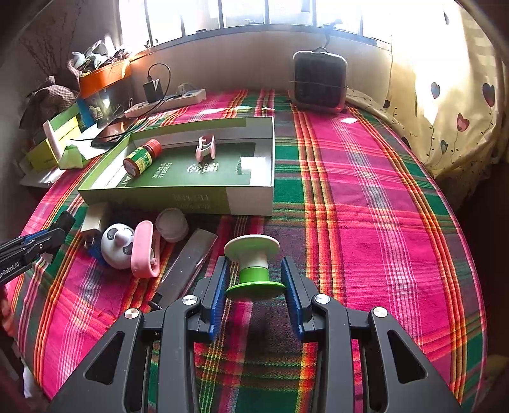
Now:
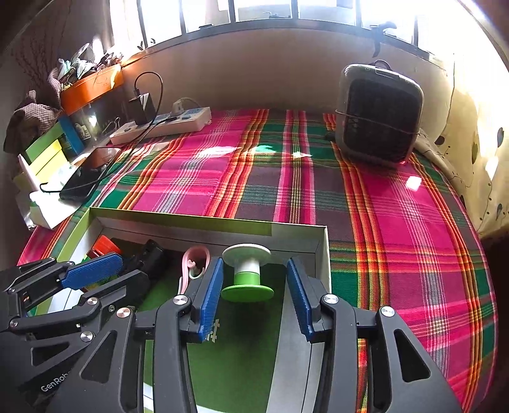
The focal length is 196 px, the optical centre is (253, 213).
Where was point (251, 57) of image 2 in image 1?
[235, 53]
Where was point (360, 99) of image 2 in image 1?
[303, 71]
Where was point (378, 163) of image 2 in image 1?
[321, 110]
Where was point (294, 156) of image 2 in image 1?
[263, 109]
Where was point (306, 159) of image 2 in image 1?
[271, 110]
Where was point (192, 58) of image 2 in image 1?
[190, 54]
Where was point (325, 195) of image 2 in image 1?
[281, 123]
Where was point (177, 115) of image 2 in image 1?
[181, 94]
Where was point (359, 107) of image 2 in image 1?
[302, 76]
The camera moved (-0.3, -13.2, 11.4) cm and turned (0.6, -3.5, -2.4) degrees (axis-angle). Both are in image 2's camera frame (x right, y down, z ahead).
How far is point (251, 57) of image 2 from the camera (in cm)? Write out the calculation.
Match in image 1: (235, 53)
Lens distortion: too large to triangulate
Estimated depth ≈ 33.3 cm
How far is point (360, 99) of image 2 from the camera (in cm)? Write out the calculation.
Match in image 1: (303, 71)
Lens distortion: too large to triangulate
Estimated depth ≈ 17.9 cm
